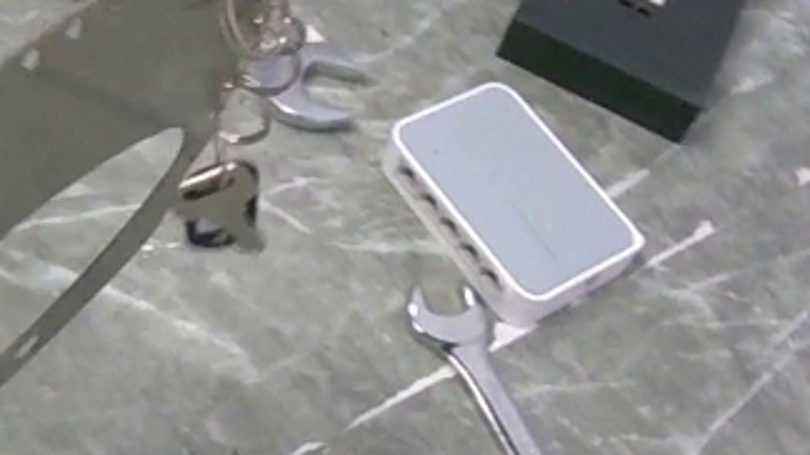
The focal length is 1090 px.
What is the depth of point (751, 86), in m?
0.56
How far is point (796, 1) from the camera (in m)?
0.59
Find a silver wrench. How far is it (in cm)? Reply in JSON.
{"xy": [456, 336], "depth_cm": 44.8}
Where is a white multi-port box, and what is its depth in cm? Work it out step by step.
Position in the image: (506, 198)
Opposite edges: (426, 108), (585, 294)
Span in the image = √((585 - 426)² + (294 - 108)²) = 245 px
Actual span ≈ 10.9 cm
Distance from the camera = focal length · actual span / span in the image = 1090 · 10.9 / 245 = 48.5 cm
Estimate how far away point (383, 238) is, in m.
0.47
